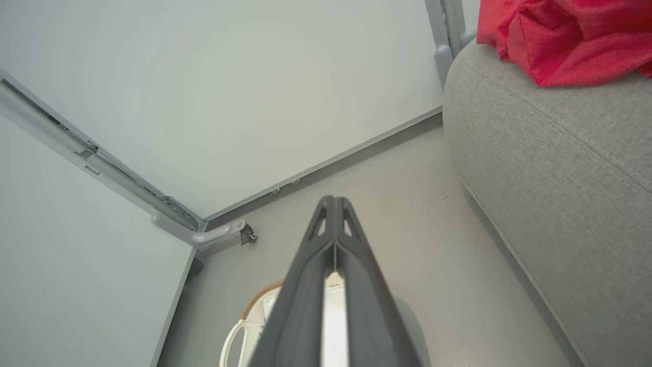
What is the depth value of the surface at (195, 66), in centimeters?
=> Looks like 60.5 cm.
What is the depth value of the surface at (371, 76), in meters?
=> Estimated at 0.645 m.
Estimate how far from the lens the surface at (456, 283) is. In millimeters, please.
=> Roughly 468 mm from the viewpoint.
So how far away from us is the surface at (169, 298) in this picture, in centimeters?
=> 70.8 cm.
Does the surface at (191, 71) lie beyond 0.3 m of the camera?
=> yes
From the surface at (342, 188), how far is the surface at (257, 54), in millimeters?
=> roughly 440 mm
